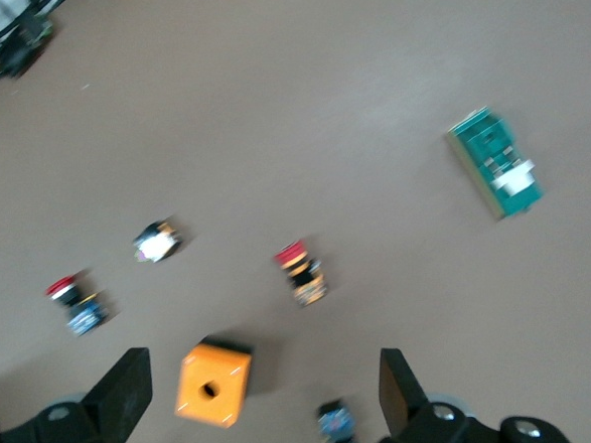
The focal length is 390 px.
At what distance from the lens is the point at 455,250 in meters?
0.472

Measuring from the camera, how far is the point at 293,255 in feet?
1.543

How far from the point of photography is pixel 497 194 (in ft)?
1.419

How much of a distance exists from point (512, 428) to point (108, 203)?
538mm

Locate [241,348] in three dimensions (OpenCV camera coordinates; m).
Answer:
(-0.073, 0.172, 0.524)

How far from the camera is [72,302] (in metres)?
0.528

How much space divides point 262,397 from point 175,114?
394mm

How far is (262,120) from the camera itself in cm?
49.0

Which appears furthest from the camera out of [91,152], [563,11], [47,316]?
[47,316]

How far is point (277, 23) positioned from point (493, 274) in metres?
0.403

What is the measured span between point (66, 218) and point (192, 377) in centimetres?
28.1

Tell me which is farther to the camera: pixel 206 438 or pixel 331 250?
pixel 206 438

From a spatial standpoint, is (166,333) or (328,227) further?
(166,333)

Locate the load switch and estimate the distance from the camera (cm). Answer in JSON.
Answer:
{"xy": [495, 163], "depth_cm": 42.8}

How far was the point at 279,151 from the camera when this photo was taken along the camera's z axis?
1.611ft

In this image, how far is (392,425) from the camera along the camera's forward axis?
131mm

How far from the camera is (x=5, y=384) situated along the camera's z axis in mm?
581

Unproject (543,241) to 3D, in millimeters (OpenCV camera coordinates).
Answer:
(294, 23, 457)
